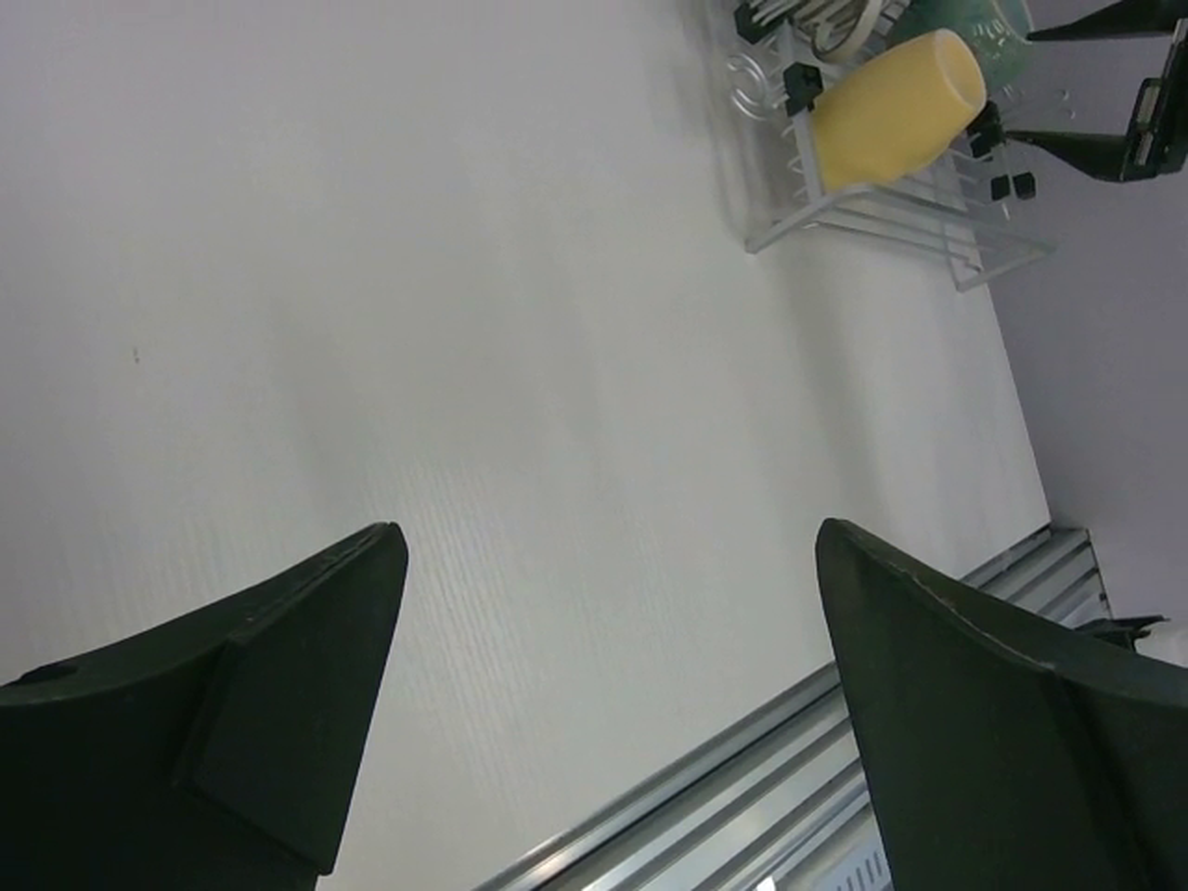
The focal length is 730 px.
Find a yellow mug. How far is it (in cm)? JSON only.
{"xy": [897, 112], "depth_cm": 46.1}
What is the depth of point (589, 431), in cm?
42.3
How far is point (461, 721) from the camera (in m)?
0.354
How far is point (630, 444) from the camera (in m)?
0.440
